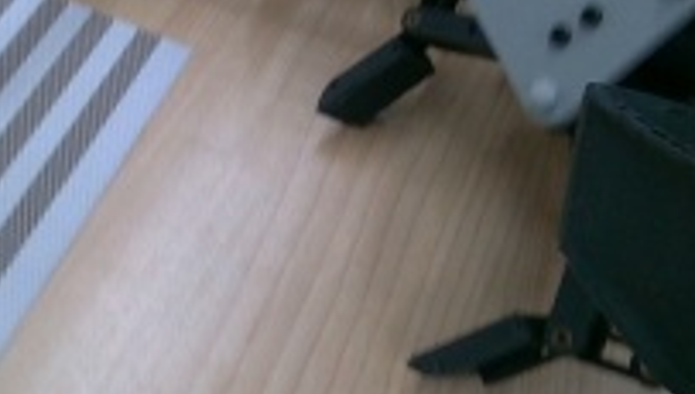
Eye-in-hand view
camera depth of the spot at pixel (x=15, y=392) = 22.9 centimetres
Euclidean distance the spot at pixel (x=292, y=15) to the spot at pixel (x=244, y=258) = 11.1 centimetres
range to the spot at pixel (x=279, y=231) = 26.7 centimetres
depth separation the spot at pixel (x=255, y=361) to the spot at pixel (x=292, y=15) = 6.5 centimetres
